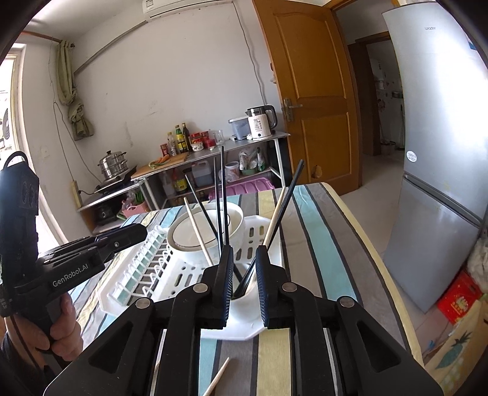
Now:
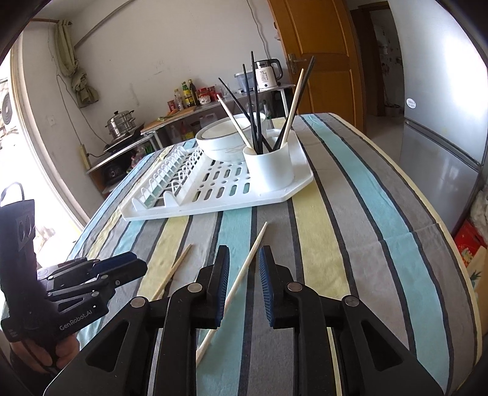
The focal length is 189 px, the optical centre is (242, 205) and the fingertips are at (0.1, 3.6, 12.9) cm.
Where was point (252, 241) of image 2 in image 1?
[213, 374]
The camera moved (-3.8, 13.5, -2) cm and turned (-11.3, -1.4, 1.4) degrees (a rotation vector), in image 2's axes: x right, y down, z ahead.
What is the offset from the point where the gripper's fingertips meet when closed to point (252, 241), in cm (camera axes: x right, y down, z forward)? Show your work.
In image 1: (213, 374)
Lens distortion: too large to triangulate
Estimated depth ≈ 22.0 cm
Right of the camera = (x - centre x) × depth / focal length = (252 - 242) × 22.0 / 189 = 1.2 cm
Down from the camera = (y - centre y) × depth / focal length = (241 - 205) × 22.0 / 189 = 4.2 cm
Offset = (right, down, depth) - fingertips = (1.2, 4.2, 22.0) - (0.1, 3.6, 12.9) = (1.1, 0.6, 9.1) cm
Is that point where the fingertips would close? no
